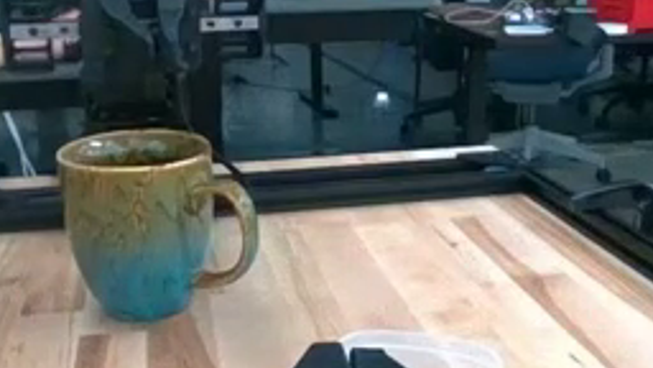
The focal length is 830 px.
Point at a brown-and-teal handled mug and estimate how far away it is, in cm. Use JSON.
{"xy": [144, 185], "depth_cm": 50.3}
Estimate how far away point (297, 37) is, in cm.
130.5
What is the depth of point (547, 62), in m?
2.72
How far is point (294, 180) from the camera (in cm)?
83.2
